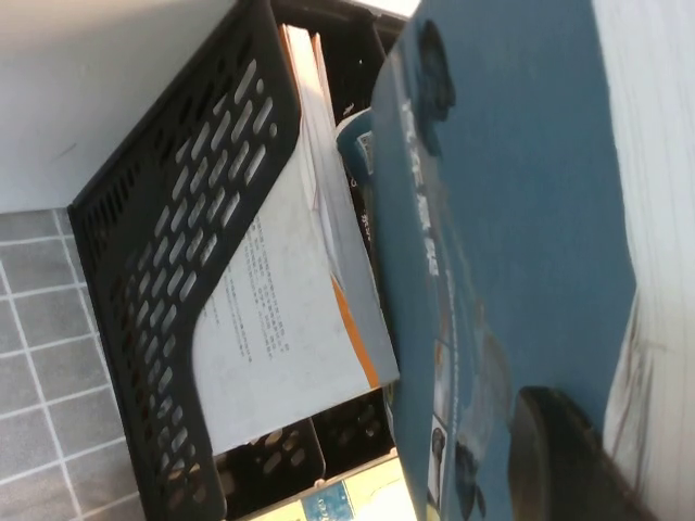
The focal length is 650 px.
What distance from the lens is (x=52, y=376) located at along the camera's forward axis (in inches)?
18.48

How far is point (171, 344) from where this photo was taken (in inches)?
16.73

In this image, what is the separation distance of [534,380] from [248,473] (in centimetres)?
41.0

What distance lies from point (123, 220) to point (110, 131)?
61 millimetres

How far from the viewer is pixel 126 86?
15.43 inches

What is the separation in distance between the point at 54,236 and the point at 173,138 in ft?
0.571

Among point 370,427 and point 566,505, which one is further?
point 370,427

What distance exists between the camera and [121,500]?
0.464m

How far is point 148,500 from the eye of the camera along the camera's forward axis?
0.469 m

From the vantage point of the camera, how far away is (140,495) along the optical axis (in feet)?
1.559

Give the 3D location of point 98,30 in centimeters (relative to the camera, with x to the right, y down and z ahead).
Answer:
(-12.4, -12.1, 33.6)

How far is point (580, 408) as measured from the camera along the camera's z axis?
0.402ft

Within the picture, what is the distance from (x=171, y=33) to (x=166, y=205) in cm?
10.5

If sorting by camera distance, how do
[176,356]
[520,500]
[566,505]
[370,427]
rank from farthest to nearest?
[370,427], [176,356], [520,500], [566,505]

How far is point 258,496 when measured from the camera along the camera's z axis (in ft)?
1.549

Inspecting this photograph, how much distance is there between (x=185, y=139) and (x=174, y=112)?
0.069 ft

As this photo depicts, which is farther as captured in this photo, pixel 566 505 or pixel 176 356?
pixel 176 356

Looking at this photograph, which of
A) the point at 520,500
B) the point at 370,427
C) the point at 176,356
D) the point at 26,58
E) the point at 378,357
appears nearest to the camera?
the point at 520,500

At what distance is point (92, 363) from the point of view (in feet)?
1.610

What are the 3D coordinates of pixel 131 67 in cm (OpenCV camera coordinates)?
(-12.0, -11.5, 37.6)

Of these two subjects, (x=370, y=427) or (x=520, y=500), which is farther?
(x=370, y=427)

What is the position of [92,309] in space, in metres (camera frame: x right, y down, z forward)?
(-0.193, 0.031, 0.508)

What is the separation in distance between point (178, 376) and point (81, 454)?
0.105 meters
